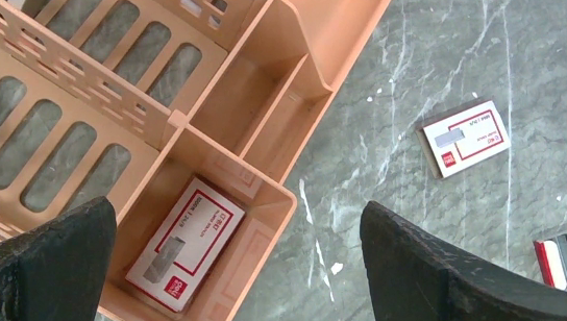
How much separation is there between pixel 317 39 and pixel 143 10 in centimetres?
11.3

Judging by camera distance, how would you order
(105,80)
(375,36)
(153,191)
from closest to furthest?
(105,80) → (153,191) → (375,36)

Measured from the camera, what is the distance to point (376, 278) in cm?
13.2

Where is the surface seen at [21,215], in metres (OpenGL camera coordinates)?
(-0.147, -0.031, -0.242)

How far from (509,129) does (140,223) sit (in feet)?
0.95

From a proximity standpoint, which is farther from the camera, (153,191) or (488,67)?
(488,67)

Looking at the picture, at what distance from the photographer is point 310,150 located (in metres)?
0.31

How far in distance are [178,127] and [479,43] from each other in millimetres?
282

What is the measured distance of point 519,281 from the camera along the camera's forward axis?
86 mm

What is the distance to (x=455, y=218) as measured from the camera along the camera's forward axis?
1.107 ft

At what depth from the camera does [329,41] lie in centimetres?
29.3

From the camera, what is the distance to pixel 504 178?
0.36 m

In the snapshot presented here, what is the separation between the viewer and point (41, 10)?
26.2cm

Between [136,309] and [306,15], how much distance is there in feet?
0.67

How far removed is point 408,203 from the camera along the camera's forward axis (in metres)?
0.33

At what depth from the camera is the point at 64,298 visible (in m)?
0.11

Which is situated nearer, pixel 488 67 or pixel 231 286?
pixel 231 286

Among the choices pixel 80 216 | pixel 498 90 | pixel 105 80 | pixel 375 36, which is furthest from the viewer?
pixel 498 90

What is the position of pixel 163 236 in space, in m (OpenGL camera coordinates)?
(-0.069, -0.043, -0.252)

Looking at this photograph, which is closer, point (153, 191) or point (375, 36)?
point (153, 191)

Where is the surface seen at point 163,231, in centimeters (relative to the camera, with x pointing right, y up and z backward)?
(-6.9, -4.1, -25.3)

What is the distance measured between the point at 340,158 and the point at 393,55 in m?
0.09

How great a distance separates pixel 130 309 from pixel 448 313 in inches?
6.48
